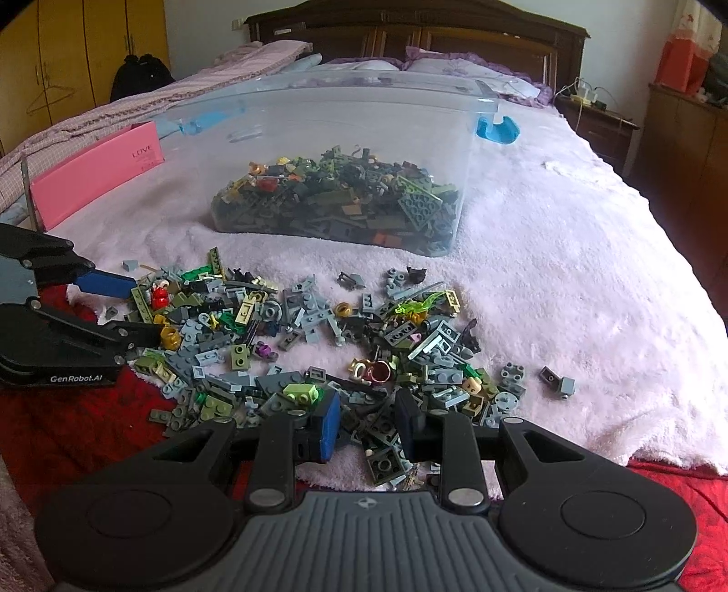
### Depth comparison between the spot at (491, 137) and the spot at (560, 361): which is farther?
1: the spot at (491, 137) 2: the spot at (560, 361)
1

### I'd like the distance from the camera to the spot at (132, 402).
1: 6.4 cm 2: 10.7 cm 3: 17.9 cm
3

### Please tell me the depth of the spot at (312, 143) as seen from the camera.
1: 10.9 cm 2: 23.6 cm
2

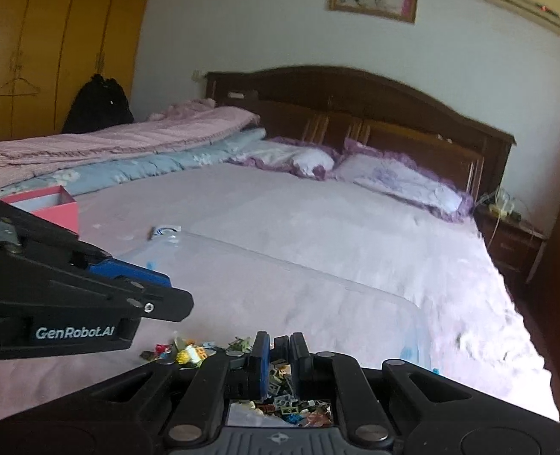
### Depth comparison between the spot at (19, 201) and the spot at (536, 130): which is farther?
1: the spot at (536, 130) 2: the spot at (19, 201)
1

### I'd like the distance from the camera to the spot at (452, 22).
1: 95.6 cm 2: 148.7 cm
2

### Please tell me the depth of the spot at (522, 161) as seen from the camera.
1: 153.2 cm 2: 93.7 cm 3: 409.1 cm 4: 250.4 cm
1

